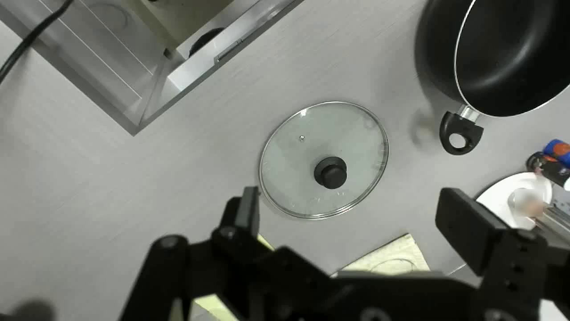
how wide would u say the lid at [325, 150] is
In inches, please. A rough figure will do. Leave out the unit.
10
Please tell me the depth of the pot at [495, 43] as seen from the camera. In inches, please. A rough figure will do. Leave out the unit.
22
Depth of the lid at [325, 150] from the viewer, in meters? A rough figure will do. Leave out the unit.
0.60
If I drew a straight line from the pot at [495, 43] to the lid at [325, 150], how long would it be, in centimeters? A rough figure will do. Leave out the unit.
34
